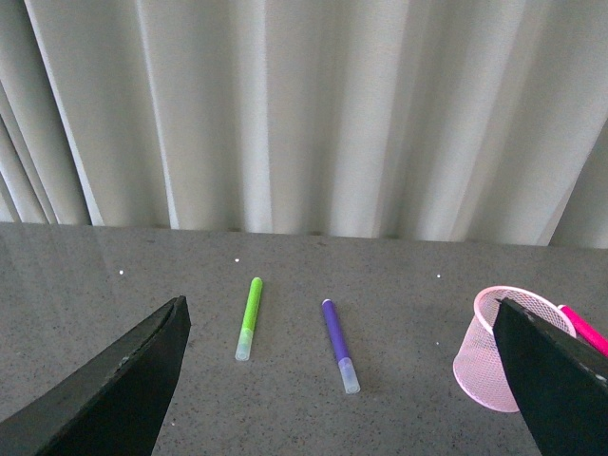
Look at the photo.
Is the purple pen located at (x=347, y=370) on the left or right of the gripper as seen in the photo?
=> Right, no doubt.
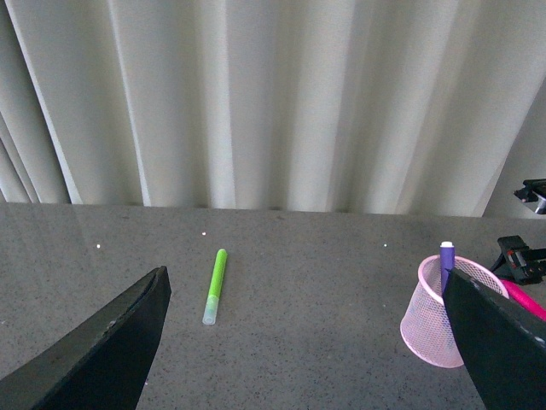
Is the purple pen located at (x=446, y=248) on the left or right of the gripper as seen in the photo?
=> Right, no doubt.
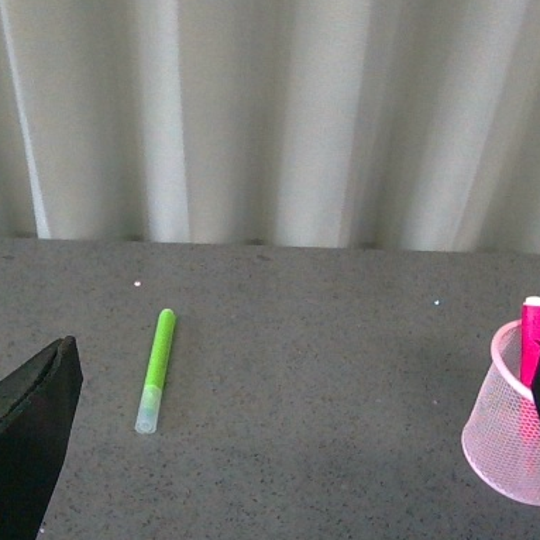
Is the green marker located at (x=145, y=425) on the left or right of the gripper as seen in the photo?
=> Left, no doubt.
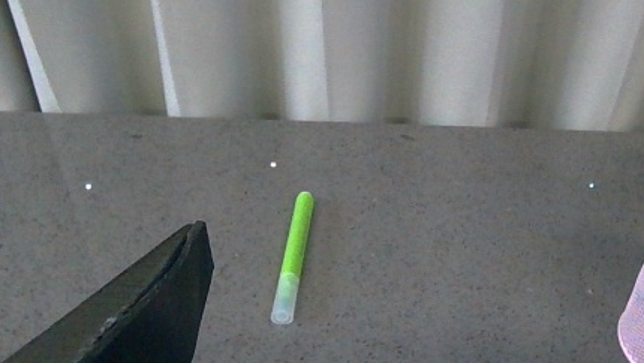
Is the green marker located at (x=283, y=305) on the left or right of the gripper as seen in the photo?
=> Left, no doubt.
